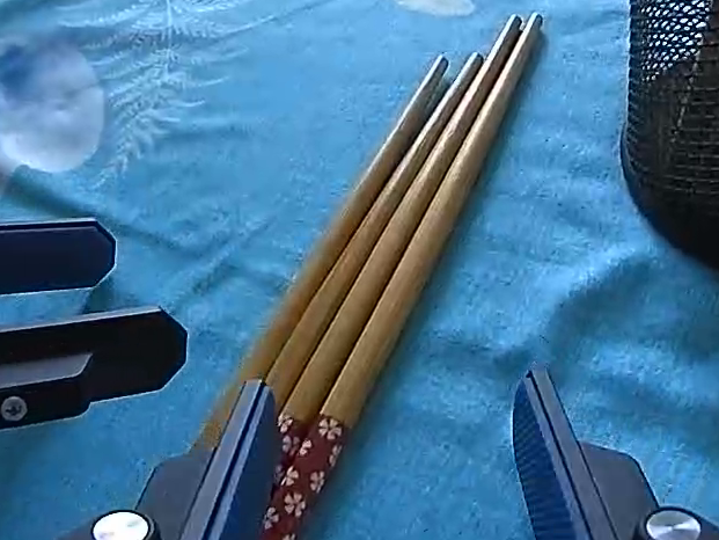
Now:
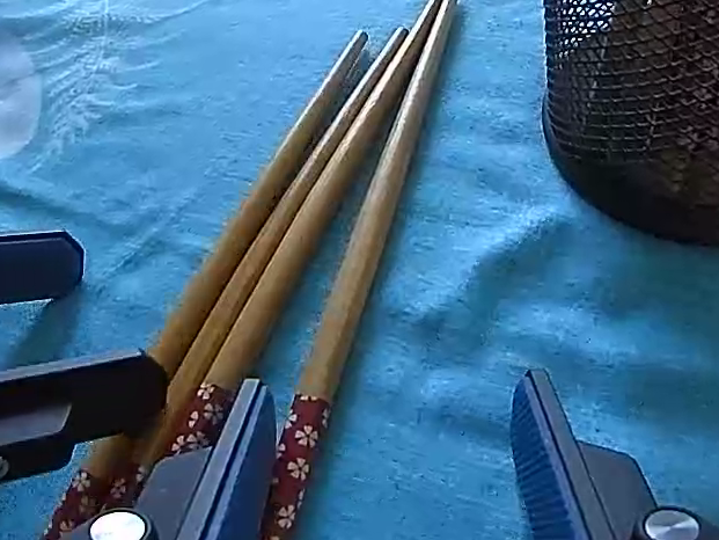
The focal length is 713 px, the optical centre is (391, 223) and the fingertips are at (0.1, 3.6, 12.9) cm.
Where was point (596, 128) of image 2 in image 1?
[681, 168]
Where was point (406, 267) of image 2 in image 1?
[485, 302]
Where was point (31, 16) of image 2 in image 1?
[91, 25]
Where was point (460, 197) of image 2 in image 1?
[539, 232]
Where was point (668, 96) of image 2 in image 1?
out of view
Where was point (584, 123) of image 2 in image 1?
[668, 163]
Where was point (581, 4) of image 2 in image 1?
[665, 40]
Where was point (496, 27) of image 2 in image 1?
[571, 56]
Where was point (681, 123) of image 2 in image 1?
out of view
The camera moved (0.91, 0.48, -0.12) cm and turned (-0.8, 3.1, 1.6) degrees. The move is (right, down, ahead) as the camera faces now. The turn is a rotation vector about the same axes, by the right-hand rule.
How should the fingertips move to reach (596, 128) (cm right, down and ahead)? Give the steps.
Match in image 1: (681, 168)
Lens distortion: too large to triangulate
Depth ~ 14.2 cm
Right of the camera ~ 4.2 cm
Down from the camera ~ -2.0 cm
Offset = (right, down, depth) - fingertips = (4.2, -2.0, 14.2) - (0.1, 3.6, 12.9) = (4.1, -5.6, 1.3) cm
Between the fingers? no
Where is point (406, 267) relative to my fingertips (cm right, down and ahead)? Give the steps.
Match in image 1: (485, 302)
Lens distortion: small
Without the rotation = (485, 302) rotated by (0.8, -3.1, -1.6) degrees = (448, 289)
Parallax in x = 448 - 406 = 42 px
Pixels from centre = 448 - 391 = 57 px
Depth = (focal length * move right - pixels from centre * move ahead) / parallax = (713 * 0.91 - 57 * (-0.12)) / 42 = (648.83 - (-6.84)) / 42 = 655.67 / 42 = 15.6 cm
Right of the camera = (x - centre x) * depth / focal length = (406 - 391) * 15.6 / 713 = 0.3 cm
Down from the camera = (y - centre y) * depth / focal length = (267 - 223) * 15.6 / 713 = 1.0 cm
Offset = (right, down, depth) - fingertips = (0.3, 1.0, 15.6) - (0.1, 3.6, 12.9) = (0.2, -2.6, 2.7) cm
Between the fingers? no
